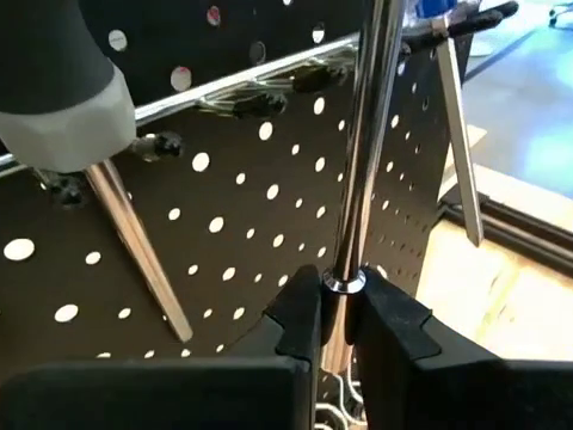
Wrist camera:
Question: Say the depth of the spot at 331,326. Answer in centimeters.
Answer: It's about 9.4 centimeters away.

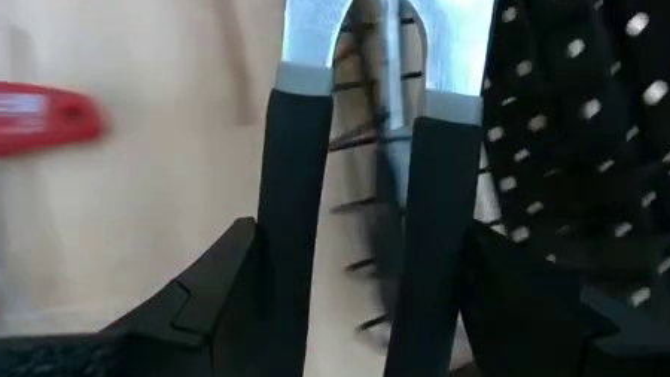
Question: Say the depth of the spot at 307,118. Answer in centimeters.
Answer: It's about 10.0 centimeters away.

